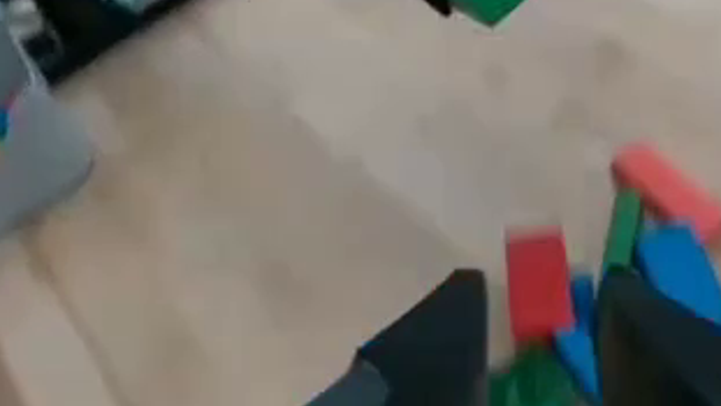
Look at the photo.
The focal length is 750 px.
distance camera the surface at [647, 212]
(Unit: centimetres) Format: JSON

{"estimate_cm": 39.9}

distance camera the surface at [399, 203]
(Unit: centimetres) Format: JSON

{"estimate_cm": 47.0}

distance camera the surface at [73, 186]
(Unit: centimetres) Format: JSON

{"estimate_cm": 58.8}

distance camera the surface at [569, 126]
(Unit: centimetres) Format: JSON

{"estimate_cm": 46.3}

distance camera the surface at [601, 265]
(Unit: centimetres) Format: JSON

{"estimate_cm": 36.8}

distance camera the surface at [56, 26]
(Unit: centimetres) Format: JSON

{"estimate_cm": 67.8}

